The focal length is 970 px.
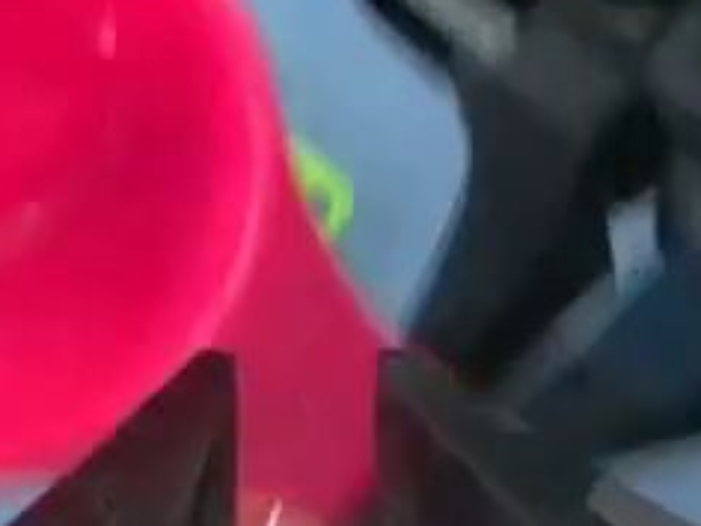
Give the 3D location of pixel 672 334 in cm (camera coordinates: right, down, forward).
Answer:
(4.3, 1.0, 13.9)

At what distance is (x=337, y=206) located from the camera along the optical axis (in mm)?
338

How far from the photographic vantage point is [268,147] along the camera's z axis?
0.340ft

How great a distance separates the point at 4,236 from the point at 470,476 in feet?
0.253

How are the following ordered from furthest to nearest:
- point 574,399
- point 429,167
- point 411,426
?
1. point 429,167
2. point 574,399
3. point 411,426

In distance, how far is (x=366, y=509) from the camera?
15.9 centimetres

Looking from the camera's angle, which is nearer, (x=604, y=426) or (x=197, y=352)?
(x=197, y=352)

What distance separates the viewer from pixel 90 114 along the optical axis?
0.389 feet

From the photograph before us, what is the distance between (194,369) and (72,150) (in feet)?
0.132

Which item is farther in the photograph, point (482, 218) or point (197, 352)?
point (482, 218)

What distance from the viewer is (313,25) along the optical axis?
0.405 meters

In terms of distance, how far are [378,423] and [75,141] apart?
54 millimetres

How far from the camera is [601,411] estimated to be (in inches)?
5.90

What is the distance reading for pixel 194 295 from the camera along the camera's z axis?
114 mm

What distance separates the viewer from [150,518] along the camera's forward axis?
0.218ft

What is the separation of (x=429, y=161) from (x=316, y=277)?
0.258 metres

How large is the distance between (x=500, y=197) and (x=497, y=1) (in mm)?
36

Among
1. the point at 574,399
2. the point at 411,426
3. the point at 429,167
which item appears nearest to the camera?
the point at 411,426

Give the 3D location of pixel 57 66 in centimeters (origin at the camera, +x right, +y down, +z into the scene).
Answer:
(-3.6, -2.4, 11.5)

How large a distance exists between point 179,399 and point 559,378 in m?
0.075

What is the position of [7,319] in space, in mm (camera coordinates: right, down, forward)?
(-45, 7, 122)

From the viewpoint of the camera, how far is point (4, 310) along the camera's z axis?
0.123 meters
